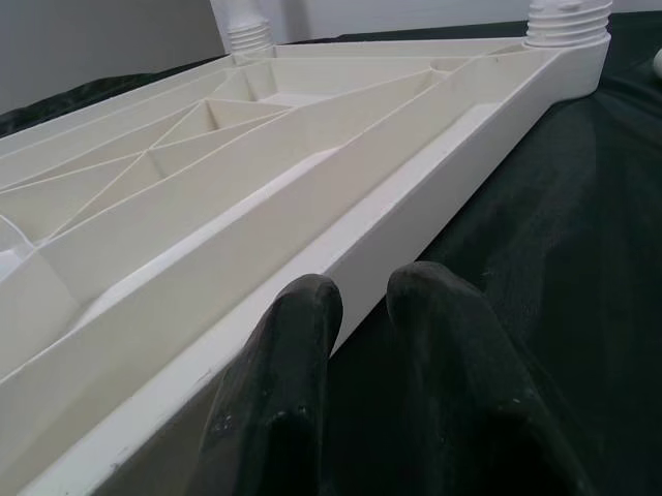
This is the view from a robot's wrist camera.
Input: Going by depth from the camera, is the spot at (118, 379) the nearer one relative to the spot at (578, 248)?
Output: Yes
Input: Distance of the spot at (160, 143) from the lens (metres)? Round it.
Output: The distance between the camera and the spot at (160, 143) comes out to 0.26 m.
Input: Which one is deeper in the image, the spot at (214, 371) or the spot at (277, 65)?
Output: Comparing the spot at (277, 65) with the spot at (214, 371), the object at greater depth is the spot at (277, 65).
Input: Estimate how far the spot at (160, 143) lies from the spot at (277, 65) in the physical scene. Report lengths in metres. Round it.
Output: A straight line from the spot at (277, 65) to the spot at (160, 143) would be 0.17 m long.
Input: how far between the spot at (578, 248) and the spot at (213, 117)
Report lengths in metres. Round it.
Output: Straight-line distance, the spot at (578, 248) to the spot at (213, 117): 0.25 m.
